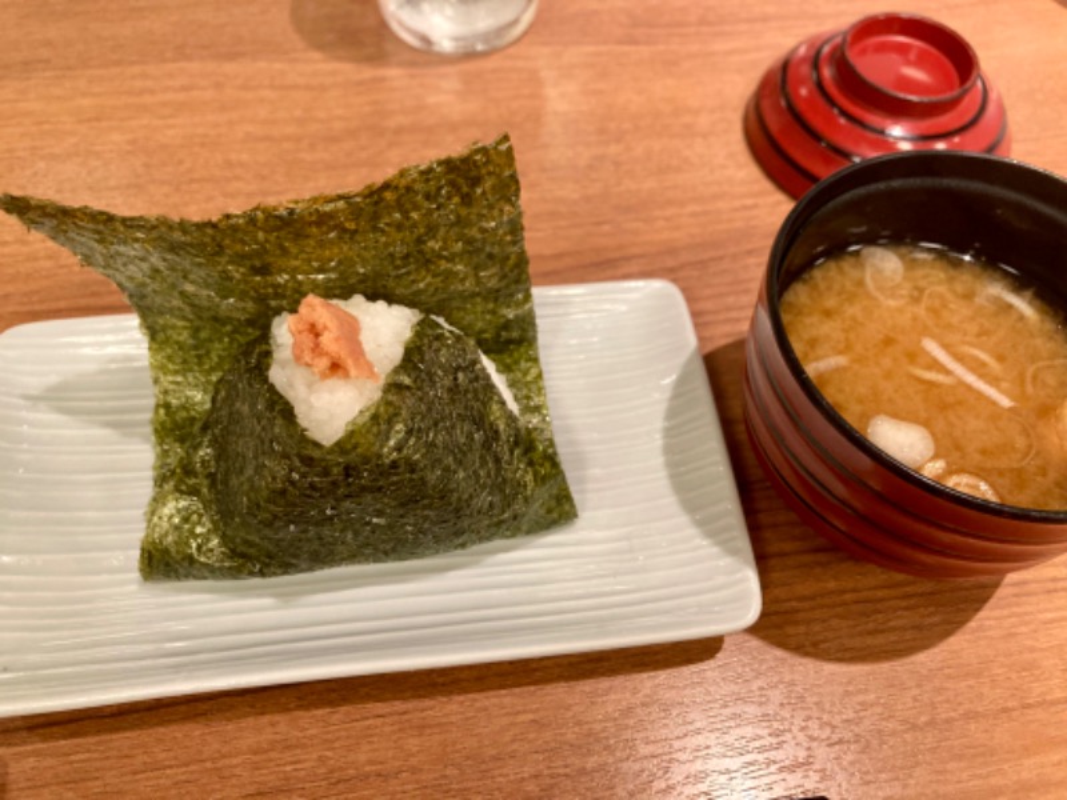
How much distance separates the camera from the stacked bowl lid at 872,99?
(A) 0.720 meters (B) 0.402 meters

B

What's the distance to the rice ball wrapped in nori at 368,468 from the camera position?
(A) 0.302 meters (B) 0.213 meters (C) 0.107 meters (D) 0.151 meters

A

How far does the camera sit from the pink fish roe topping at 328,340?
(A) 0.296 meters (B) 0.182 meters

A

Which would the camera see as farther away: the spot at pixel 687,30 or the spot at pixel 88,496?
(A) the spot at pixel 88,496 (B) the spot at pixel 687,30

B

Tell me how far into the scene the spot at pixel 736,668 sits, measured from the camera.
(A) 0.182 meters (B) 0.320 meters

B

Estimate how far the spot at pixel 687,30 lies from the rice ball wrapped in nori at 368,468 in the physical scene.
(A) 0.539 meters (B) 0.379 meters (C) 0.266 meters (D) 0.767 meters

C

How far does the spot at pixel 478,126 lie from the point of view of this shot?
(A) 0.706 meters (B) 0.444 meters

B

